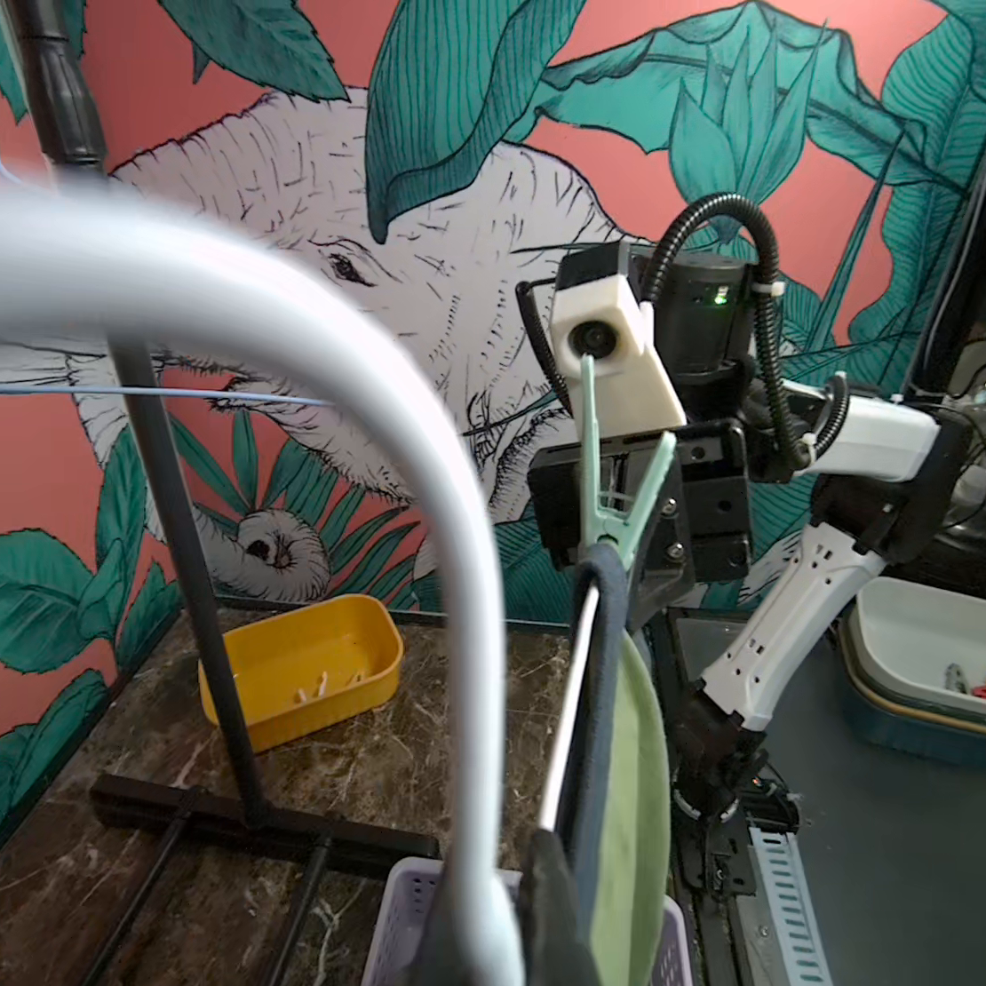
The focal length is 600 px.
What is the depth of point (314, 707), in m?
0.72
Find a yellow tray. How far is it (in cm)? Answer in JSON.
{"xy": [334, 708], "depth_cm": 74.5}
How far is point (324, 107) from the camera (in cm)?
64.8
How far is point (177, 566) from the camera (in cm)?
45.5
